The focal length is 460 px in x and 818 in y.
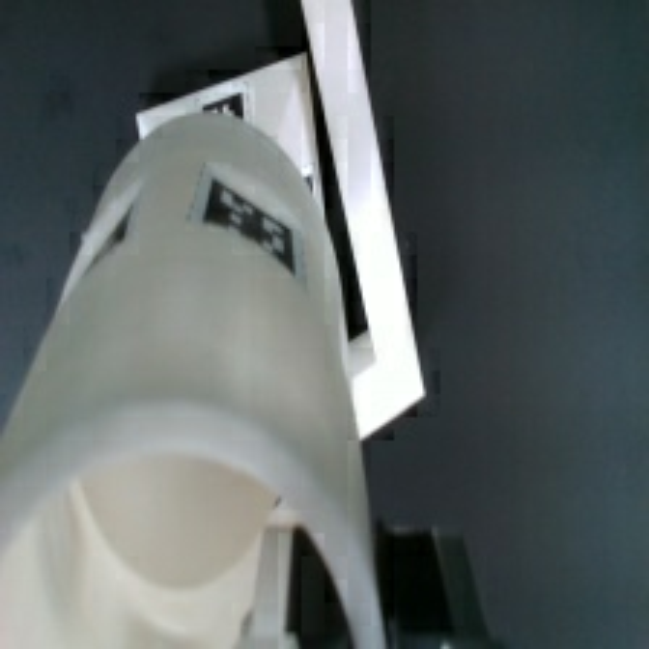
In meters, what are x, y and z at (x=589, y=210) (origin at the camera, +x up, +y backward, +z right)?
(0.035, -0.258, 0.146)

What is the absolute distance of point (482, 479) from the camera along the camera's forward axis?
283mm

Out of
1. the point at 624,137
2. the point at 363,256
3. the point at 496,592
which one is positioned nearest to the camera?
the point at 363,256

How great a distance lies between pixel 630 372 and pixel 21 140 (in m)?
0.348

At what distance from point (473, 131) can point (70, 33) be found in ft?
0.682

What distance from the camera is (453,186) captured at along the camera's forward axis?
0.825ft

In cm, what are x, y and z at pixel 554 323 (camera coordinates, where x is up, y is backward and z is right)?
(-0.1, -26.9, 13.2)

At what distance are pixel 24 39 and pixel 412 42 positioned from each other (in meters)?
0.194

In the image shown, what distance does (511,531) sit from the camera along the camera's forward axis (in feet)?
0.954

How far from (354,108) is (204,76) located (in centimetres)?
8.1

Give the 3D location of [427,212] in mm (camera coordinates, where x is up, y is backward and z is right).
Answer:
(33, -253, 54)

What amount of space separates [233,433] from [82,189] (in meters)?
0.204

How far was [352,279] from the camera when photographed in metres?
0.252

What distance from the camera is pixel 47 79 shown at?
23.0 centimetres

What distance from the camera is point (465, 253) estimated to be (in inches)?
10.16

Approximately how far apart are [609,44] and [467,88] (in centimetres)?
7.7

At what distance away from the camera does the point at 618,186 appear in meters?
0.257

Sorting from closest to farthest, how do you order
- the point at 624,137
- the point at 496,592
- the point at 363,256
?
the point at 363,256 → the point at 624,137 → the point at 496,592

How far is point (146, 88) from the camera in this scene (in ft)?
0.766

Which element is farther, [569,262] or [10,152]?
[569,262]

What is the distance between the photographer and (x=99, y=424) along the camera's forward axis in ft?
0.240

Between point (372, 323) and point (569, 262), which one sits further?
point (569, 262)
